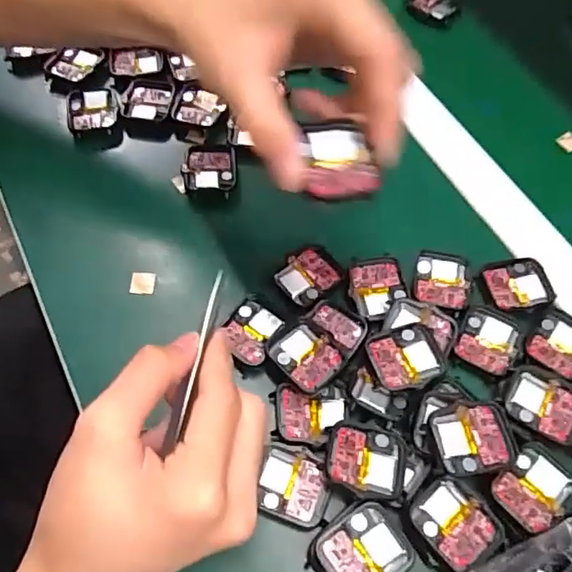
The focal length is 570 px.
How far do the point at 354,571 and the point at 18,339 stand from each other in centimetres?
42.1

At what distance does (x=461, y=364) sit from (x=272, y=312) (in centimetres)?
12.0

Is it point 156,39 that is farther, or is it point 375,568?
point 156,39

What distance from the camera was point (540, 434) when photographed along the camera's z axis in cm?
31.2

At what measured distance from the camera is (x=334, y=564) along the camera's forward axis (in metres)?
0.28

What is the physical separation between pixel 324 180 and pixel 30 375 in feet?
1.32

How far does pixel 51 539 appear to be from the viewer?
0.23m

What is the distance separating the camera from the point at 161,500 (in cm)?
23.0

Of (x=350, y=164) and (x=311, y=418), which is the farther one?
(x=311, y=418)

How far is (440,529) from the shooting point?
29.0 cm

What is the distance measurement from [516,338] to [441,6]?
0.33m

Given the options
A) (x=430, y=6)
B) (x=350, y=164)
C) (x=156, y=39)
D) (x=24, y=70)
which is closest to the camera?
(x=350, y=164)

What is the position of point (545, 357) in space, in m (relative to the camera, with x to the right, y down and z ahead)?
(0.159, 0.044, 0.348)

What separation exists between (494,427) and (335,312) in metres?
0.11

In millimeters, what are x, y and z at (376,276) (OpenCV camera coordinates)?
(59, -6, 368)

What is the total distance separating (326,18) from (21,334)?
45.2cm

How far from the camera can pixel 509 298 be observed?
368 mm

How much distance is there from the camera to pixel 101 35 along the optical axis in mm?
339

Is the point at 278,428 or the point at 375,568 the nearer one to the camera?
the point at 375,568

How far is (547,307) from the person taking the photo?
0.36 meters

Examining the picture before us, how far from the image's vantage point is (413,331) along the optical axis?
1.120ft

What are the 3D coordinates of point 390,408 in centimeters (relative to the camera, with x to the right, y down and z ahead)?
(6.0, 7.0, 32.3)

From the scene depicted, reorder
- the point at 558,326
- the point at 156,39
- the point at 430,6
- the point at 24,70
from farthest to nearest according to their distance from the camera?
the point at 430,6 > the point at 24,70 > the point at 558,326 > the point at 156,39
